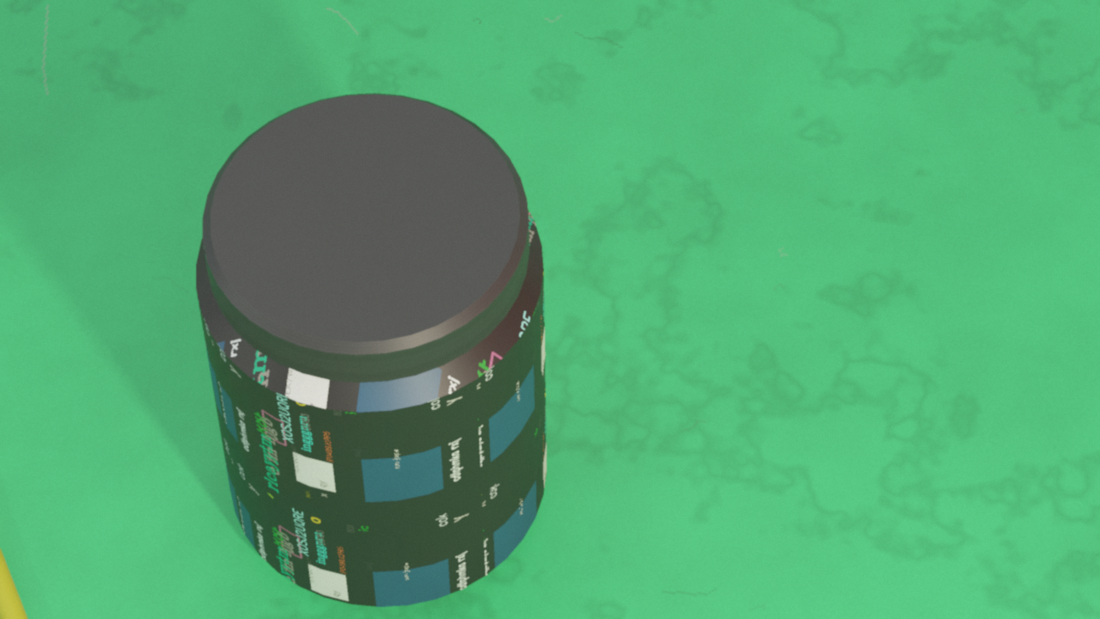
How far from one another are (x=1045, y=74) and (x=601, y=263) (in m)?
0.141

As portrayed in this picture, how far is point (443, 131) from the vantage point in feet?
2.383

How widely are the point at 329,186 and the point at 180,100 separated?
172mm

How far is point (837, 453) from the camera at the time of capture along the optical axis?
2.655ft

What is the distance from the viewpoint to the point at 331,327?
695 mm

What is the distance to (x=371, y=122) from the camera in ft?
2.389

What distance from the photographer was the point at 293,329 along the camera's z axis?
0.694m

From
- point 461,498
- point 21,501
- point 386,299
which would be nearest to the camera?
point 386,299

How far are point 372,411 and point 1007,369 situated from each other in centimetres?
19.9

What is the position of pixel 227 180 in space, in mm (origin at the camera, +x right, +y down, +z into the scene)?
(-74, -30, 719)

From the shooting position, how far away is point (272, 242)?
708mm

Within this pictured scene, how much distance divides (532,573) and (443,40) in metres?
0.176

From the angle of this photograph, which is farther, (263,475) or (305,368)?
(263,475)

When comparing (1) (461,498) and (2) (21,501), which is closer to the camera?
(1) (461,498)

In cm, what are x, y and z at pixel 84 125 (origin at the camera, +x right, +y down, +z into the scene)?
(-12.9, -5.1, 87.3)

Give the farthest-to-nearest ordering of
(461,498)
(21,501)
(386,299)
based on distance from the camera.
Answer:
(21,501) → (461,498) → (386,299)

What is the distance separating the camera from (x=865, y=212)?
0.854 meters

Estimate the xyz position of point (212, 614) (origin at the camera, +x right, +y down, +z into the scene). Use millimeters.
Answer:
(-84, 76, 783)

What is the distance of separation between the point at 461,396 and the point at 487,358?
0.011 m

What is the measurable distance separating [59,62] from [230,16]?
5.0cm

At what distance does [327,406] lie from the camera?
0.706 m

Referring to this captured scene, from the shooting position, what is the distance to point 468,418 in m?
0.721

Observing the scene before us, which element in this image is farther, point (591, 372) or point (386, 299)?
point (591, 372)
